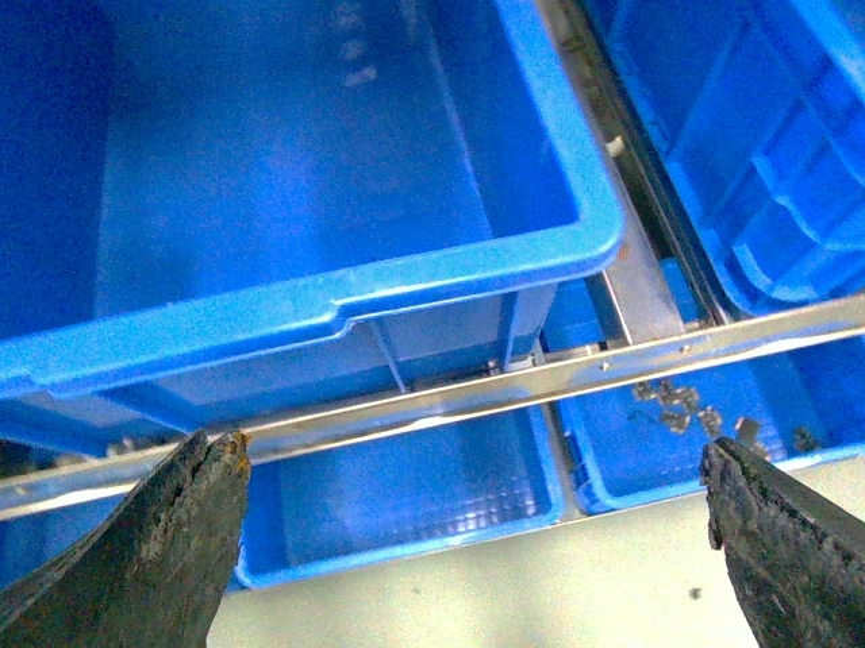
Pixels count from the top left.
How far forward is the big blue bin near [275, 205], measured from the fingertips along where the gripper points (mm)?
356 millimeters
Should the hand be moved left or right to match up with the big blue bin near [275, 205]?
Left
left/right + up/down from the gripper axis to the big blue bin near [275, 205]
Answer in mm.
138 millimeters left and 62 millimeters down
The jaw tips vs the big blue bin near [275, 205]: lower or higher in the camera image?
Lower
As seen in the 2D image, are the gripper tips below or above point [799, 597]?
Above
